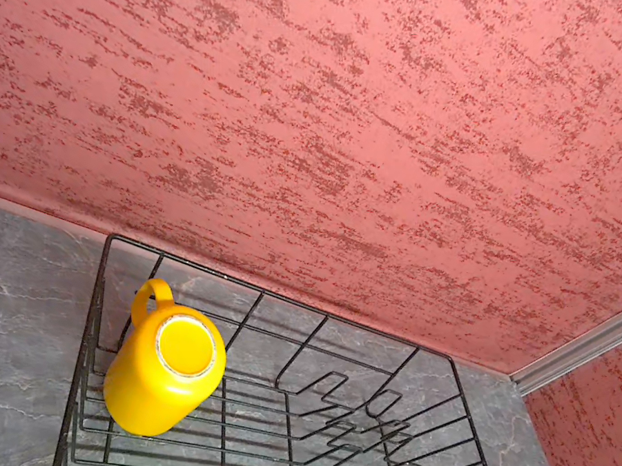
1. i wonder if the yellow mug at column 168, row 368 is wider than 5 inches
nope
